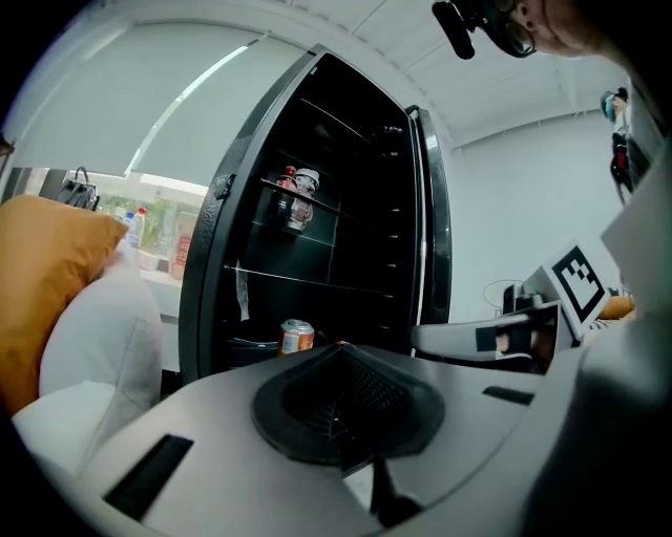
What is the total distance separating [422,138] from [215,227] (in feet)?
1.69

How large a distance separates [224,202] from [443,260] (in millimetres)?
353

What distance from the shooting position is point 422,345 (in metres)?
0.12

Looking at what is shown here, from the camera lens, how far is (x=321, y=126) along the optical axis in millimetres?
419

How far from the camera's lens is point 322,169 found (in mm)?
532

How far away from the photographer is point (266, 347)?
1.298ft

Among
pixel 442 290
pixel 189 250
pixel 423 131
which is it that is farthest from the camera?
pixel 423 131

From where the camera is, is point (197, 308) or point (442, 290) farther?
point (442, 290)

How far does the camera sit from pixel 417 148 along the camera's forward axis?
0.34 metres

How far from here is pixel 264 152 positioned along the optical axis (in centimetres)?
17.6

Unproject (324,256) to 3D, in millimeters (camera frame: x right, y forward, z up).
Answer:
(-42, 529, 39)

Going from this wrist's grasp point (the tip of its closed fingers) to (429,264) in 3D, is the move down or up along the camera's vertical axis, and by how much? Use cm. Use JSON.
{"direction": "up", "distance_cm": 6.0}

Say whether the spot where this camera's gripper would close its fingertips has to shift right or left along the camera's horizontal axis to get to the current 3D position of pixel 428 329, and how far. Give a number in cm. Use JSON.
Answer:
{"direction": "right", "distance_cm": 7.4}

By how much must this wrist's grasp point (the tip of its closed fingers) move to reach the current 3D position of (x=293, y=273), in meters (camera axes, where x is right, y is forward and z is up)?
(-0.140, 0.356, 0.037)

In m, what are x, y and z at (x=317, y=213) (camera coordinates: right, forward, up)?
(-0.067, 0.517, 0.185)

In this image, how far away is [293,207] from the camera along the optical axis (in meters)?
0.40

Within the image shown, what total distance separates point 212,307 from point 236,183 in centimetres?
12.1

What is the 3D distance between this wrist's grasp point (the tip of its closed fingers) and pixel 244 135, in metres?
0.23

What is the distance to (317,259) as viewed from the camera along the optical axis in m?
0.51

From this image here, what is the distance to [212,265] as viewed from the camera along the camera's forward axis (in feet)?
0.40

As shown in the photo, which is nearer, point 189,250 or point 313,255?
point 189,250

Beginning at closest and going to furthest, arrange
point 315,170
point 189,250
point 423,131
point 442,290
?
point 189,250, point 442,290, point 423,131, point 315,170

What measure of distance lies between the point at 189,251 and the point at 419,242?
0.36m

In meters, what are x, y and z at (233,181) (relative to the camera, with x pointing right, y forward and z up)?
(-0.101, 0.128, 0.084)

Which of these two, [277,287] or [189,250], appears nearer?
[189,250]

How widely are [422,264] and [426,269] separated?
0.043ft

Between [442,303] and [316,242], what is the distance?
39.5 centimetres
